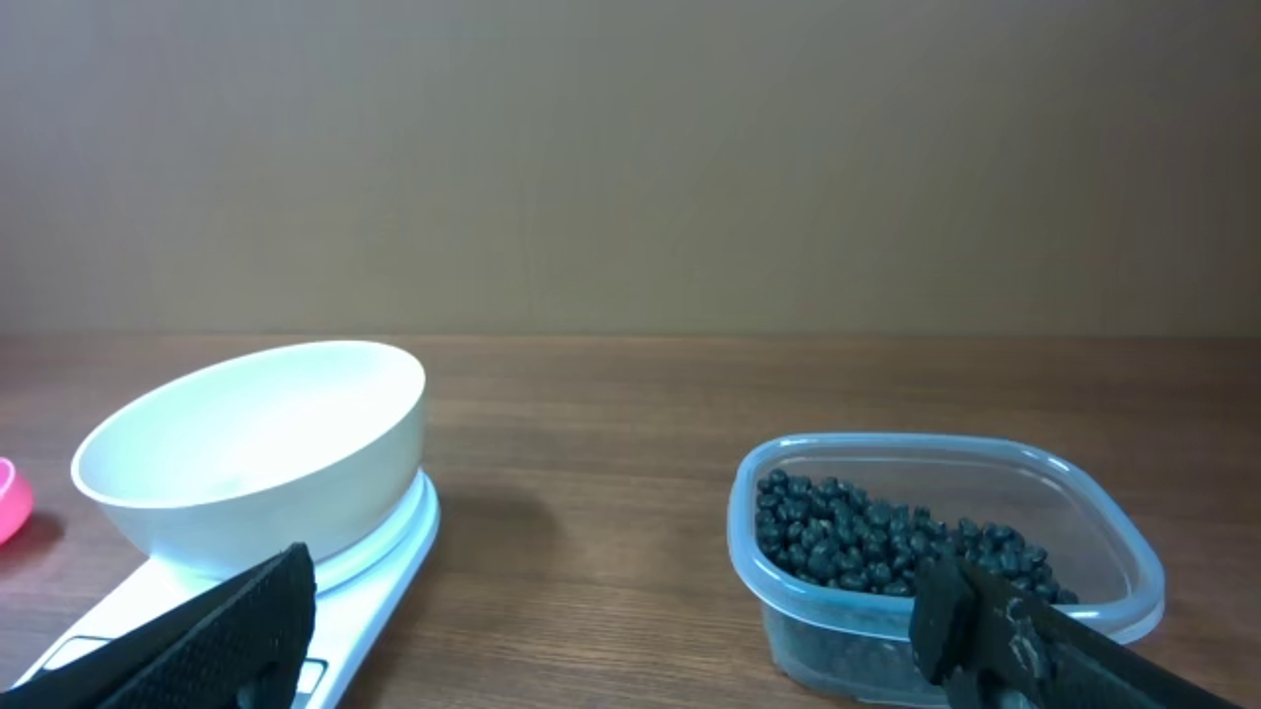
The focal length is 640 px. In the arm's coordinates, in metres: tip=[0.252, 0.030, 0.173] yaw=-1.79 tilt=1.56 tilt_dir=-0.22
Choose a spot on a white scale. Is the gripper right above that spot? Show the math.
White scale: at (365, 574)
Spot straight below the gripper: below the image
Gap right in the image ≈ -0.144 m
Gap up in the image ≈ 0.175 m
Image right, in the arm's axes = (cos(yaw), sin(yaw)) = (cos(-1.79), sin(-1.79)) = (-0.217, -0.976)
Image up, in the arm's axes = (-sin(yaw), cos(yaw)) = (0.976, -0.217)
Move = gap right × image right + gap up × image up = -0.144 × (-0.217, -0.976) + 0.175 × (0.976, -0.217) = (0.202, 0.103) m
New position = tip + move = (0.252, 0.030) + (0.202, 0.103) = (0.454, 0.133) m
Length of the move = √(0.202² + 0.103²) = 0.227 m
Lined up (within 0.02 m)? 0.227 ≥ 0.02, so no
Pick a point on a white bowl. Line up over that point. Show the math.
White bowl: at (257, 459)
Spot straight below the gripper: below the image
Gap right in the image ≈ -0.237 m
Gap up in the image ≈ 0.253 m
Image right, in the arm's axes = (cos(yaw), sin(yaw)) = (cos(-1.79), sin(-1.79)) = (-0.217, -0.976)
Image up, in the arm's axes = (-sin(yaw), cos(yaw)) = (0.976, -0.217)
Move = gap right × image right + gap up × image up = -0.237 × (-0.217, -0.976) + 0.253 × (0.976, -0.217) = (0.298, 0.176) m
New position = tip + move = (0.252, 0.030) + (0.298, 0.176) = (0.550, 0.206) m
Length of the move = √(0.298² + 0.176²) = 0.346 m
Lined up already (within 0.02 m)? 0.346 ≥ 0.02, so no
